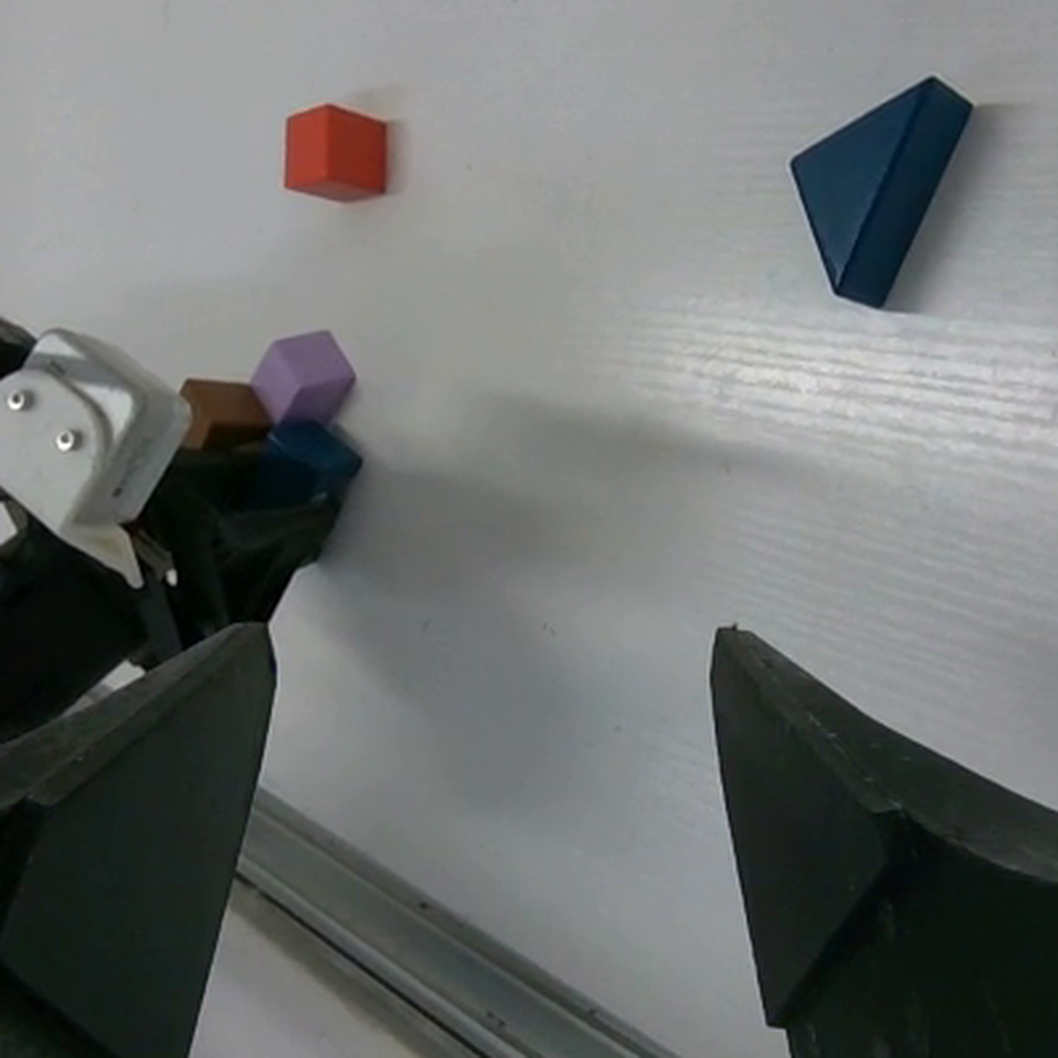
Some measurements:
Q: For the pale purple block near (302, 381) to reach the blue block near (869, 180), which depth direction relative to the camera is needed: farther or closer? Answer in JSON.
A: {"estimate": "closer"}
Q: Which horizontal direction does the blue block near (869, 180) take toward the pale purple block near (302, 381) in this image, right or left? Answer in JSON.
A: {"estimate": "left"}
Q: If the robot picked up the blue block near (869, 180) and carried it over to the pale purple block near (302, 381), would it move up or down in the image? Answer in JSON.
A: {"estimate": "down"}
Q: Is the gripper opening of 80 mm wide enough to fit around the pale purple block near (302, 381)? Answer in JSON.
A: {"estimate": true}
